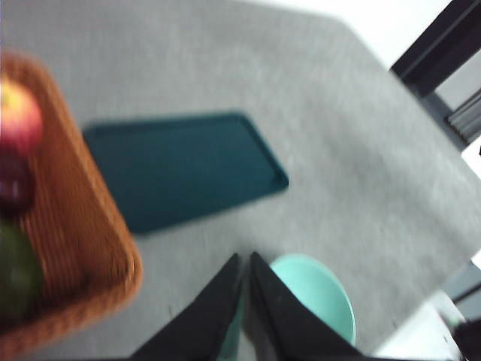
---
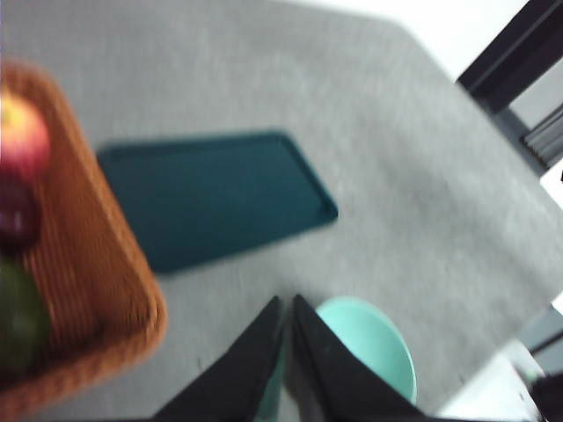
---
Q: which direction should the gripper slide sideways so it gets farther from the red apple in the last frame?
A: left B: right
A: B
